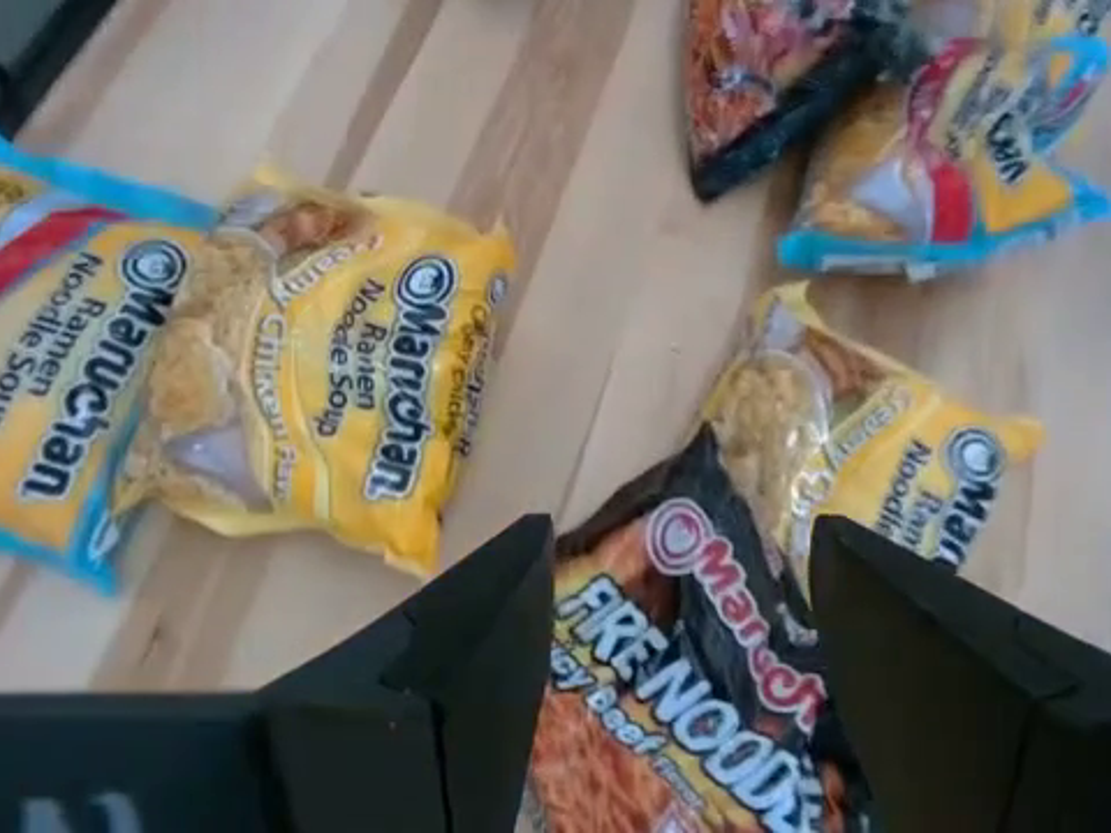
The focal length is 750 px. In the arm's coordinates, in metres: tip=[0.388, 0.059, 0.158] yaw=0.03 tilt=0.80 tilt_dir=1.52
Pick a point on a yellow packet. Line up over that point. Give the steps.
Yellow packet: at (873, 452)
Spot straight below the gripper: (626, 657)
Offset right in the picture: about 0.089 m
Offset up in the picture: about 0.072 m
Picture right, in the arm's axes = (cos(yaw), sin(yaw)) = (cos(0.03), sin(0.03)) = (1.000, 0.030)
Picture up, in the arm's axes = (-sin(yaw), cos(yaw)) = (-0.030, 1.000)
Move = offset right * picture right + offset up * picture up = 0.089 * (1.000, 0.030) + 0.072 * (-0.030, 1.000) = (0.087, 0.075) m
Target = tip + move = (0.388, 0.059) + (0.087, 0.075) = (0.475, 0.134) m
Distance to move = sqrt(0.087^2 + 0.075^2) = 0.115 m
Lined up already (within 0.02 m)? 0.115 >= 0.02, so no
